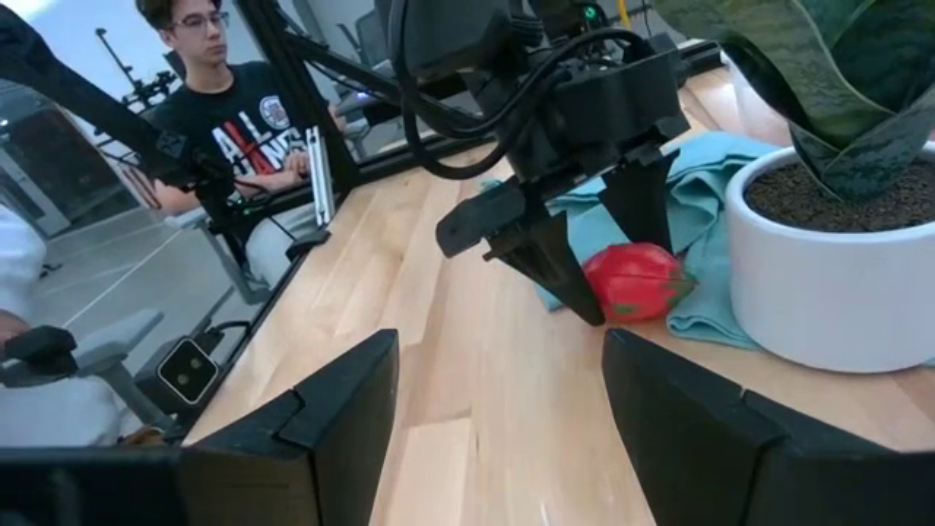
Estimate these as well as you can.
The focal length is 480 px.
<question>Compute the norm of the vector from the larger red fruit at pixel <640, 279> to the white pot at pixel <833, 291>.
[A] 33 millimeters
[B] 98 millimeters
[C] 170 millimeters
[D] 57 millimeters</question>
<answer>[B] 98 millimeters</answer>
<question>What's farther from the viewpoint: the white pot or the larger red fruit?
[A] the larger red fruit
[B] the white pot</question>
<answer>[A] the larger red fruit</answer>
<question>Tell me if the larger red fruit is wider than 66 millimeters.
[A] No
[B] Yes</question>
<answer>[A] No</answer>
